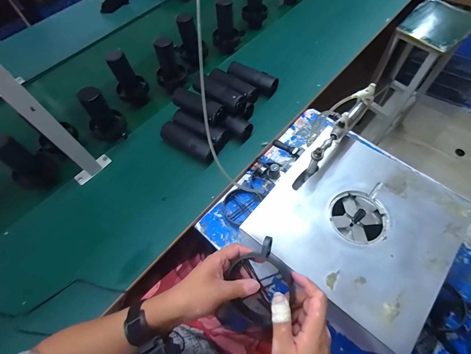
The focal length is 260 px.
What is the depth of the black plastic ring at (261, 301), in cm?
38.5
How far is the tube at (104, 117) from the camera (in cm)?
68.8
